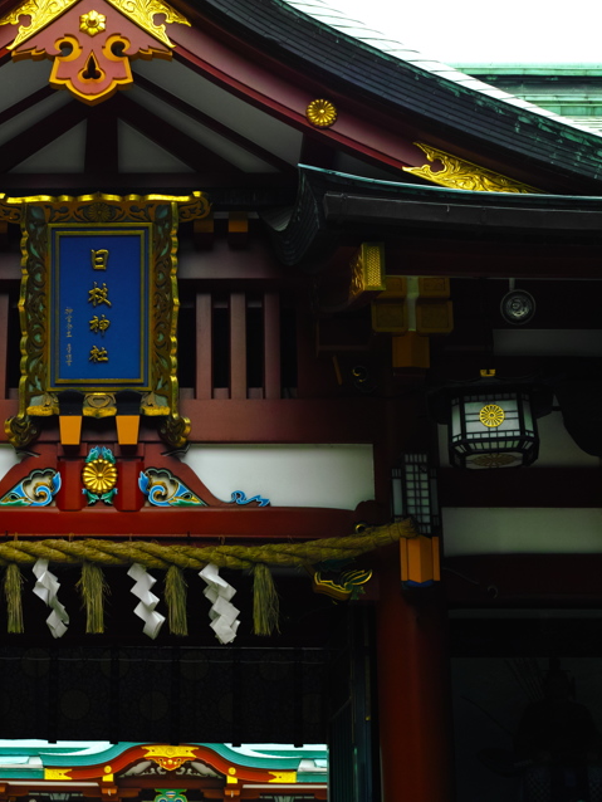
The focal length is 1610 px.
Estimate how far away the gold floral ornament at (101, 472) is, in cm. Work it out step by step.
Edge pixels: (101, 446), (104, 503)
Actual size ≈ 38.4 cm
Apparent size = √((104 − 101)² + (503 − 446)²) = 57 px
Distance = focal length × actual size ÷ apparent size = 1610 × 38.4 ÷ 57 = 1084.6 cm
